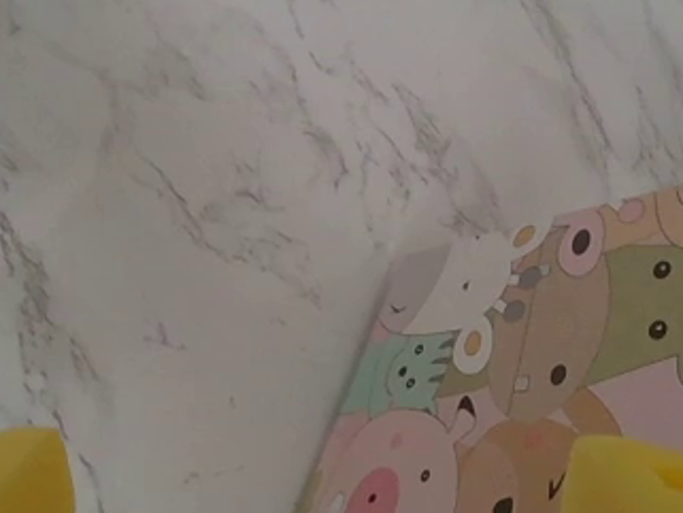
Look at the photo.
the surface at [484, 41] distance from lens: 0.395 m
nearer to lens (the surface at [405, 167] / the surface at [522, 392]): the surface at [522, 392]
the surface at [356, 394] depth (from camera): 0.297 m
nearest pick (the surface at [96, 86], the surface at [354, 94]): the surface at [96, 86]
